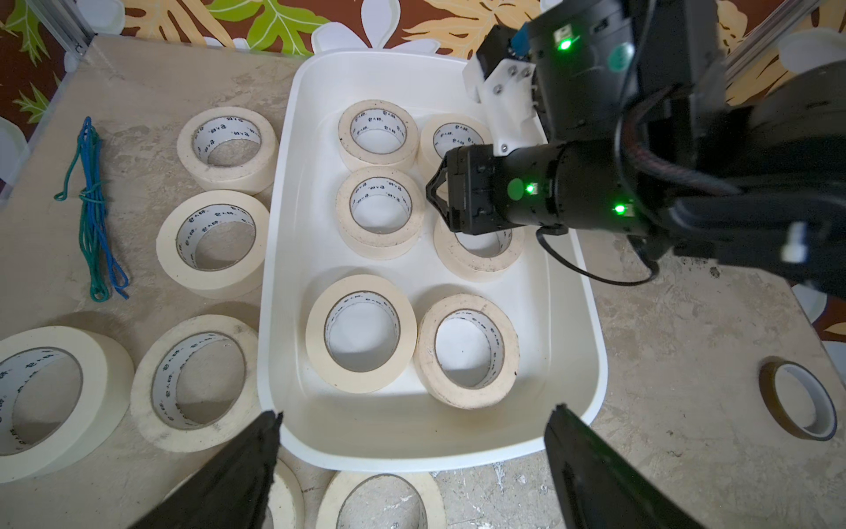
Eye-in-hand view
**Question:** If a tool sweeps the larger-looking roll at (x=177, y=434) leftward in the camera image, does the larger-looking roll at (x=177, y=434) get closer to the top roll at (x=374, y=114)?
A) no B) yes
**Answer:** A) no

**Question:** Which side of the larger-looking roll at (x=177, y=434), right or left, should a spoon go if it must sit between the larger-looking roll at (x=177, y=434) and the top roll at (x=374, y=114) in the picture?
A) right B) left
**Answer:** A) right

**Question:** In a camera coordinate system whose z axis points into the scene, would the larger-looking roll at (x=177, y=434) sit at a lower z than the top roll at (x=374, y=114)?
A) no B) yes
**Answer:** B) yes

